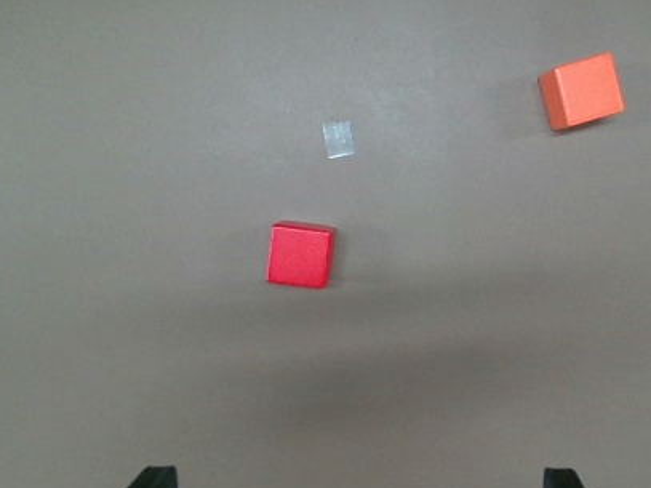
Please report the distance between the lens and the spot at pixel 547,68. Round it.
The spot at pixel 547,68 sits about 53cm away.
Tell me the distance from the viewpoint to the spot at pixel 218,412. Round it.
58cm.
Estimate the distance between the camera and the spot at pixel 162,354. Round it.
Around 58cm.
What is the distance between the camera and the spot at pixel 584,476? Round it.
Roughly 57cm from the viewpoint.
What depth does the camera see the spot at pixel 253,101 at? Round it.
The spot at pixel 253,101 sits about 55cm away.
